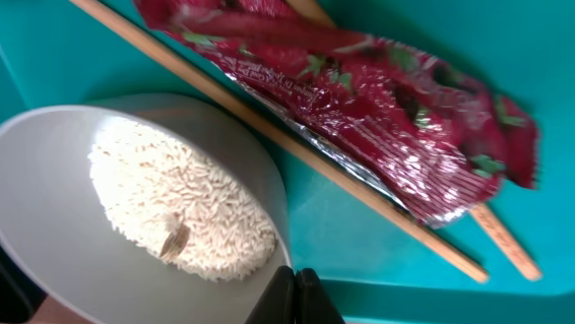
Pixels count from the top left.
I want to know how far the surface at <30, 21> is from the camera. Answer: Roughly 13.6 centimetres
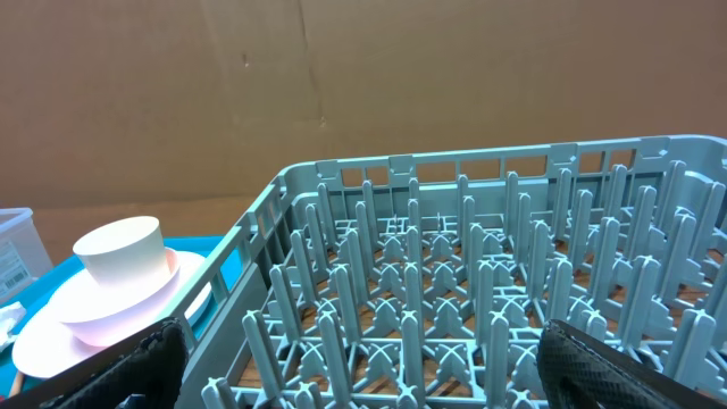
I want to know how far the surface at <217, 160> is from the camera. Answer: Roughly 64.4 centimetres
